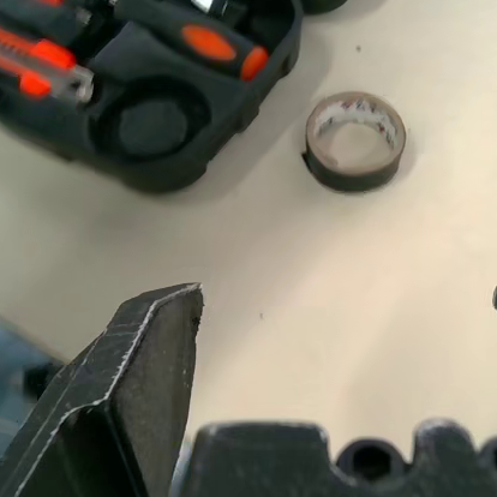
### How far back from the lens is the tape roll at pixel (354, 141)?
244 mm

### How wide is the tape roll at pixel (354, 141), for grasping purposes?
50 mm

